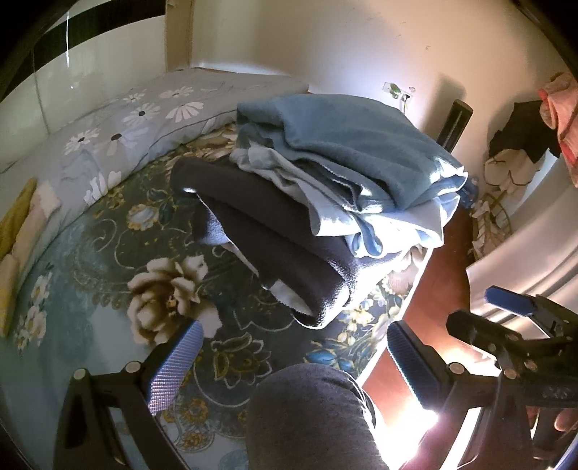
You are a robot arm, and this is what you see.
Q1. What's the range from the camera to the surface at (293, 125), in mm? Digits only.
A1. 165

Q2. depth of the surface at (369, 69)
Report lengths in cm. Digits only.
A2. 118.5

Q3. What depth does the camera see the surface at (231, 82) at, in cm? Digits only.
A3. 66.1

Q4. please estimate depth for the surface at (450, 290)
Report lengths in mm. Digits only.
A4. 914

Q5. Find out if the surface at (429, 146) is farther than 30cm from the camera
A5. No.

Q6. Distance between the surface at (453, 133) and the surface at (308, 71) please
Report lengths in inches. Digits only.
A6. 50.0

